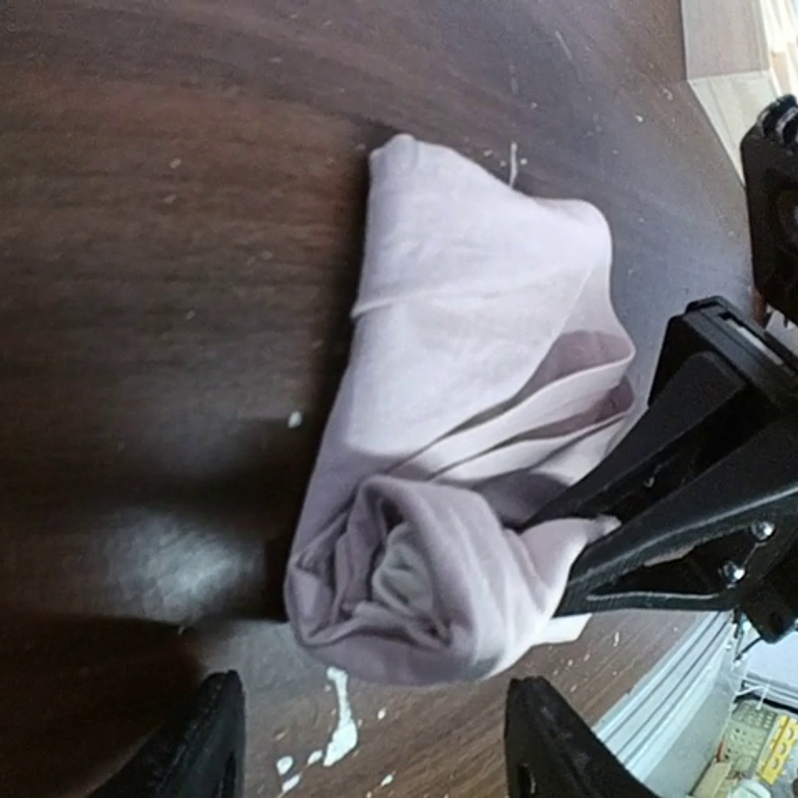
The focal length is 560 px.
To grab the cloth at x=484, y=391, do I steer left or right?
Right
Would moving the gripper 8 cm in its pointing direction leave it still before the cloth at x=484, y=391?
No
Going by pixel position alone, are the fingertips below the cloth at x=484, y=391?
Yes
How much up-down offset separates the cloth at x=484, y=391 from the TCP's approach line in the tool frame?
Up: 3.9 cm
